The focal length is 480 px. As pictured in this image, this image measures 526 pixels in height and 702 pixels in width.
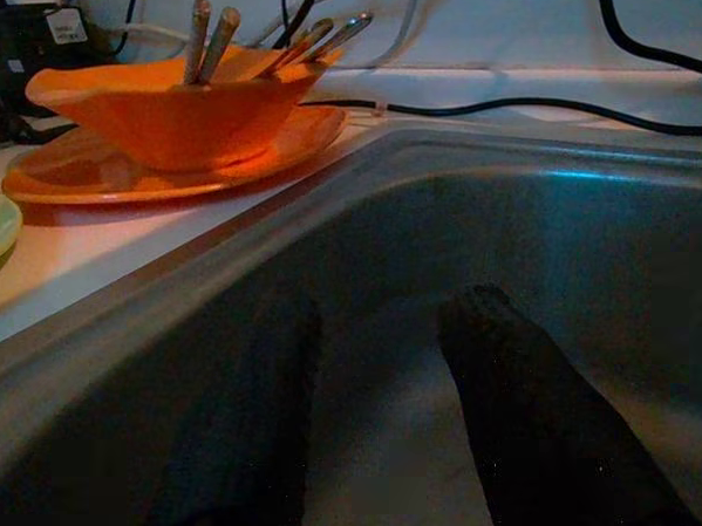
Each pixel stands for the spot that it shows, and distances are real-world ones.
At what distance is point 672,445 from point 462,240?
0.18 meters

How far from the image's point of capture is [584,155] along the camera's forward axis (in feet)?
0.92

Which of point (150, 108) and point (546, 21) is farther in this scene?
point (546, 21)

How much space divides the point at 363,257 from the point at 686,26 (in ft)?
0.83

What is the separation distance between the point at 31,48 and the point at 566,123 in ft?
1.80

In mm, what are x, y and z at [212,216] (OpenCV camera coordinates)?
(-73, -25, 246)

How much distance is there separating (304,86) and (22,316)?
0.18 meters

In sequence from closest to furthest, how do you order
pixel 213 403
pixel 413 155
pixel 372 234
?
1. pixel 213 403
2. pixel 372 234
3. pixel 413 155

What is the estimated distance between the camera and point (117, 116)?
24.2 centimetres

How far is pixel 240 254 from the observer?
20.9 cm

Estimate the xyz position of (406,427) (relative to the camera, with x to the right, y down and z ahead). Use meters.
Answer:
(0.036, 0.106, 0.301)

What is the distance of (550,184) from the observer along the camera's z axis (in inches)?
10.90

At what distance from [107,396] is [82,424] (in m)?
0.01

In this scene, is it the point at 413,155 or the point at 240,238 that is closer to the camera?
the point at 240,238

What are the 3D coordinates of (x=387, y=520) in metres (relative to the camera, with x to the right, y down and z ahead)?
(0.021, 0.146, 0.263)

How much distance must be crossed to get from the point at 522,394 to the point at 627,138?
11.67 inches

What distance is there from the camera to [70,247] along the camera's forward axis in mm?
223

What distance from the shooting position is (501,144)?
1.016ft

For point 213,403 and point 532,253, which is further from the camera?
point 532,253

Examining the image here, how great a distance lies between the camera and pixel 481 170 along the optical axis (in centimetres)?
28.6

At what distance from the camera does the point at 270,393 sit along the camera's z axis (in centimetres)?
6.6

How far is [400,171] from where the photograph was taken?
0.29m

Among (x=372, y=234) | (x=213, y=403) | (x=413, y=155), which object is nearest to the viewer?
(x=213, y=403)
